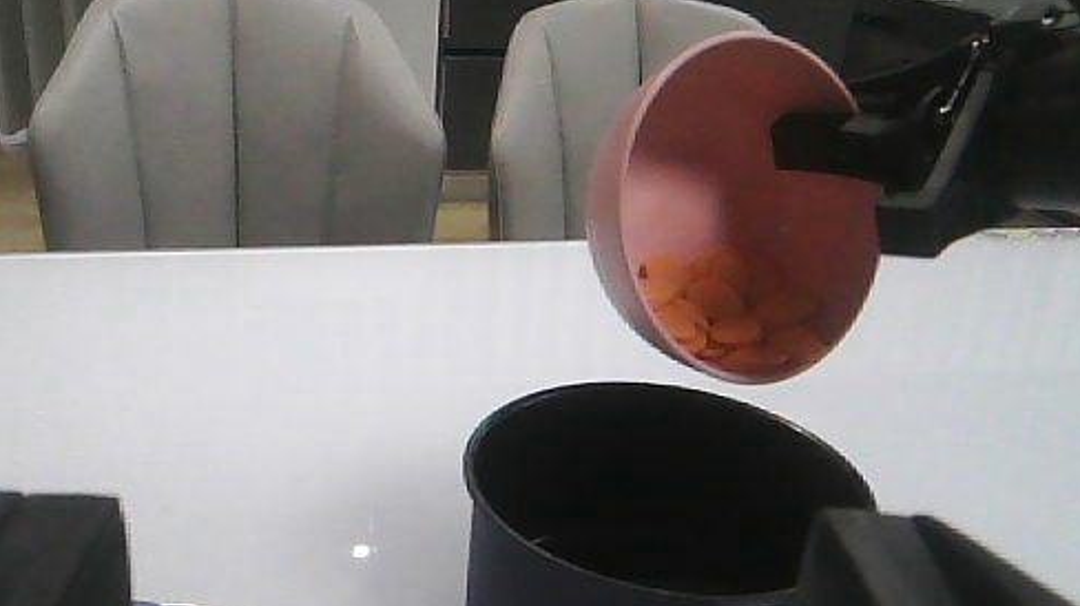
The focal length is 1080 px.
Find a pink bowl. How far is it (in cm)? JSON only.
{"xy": [689, 186], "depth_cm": 45.6}
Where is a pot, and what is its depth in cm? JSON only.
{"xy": [645, 509], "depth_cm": 55.1}
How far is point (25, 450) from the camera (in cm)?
62.4
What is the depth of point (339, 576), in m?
0.530
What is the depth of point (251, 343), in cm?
76.6
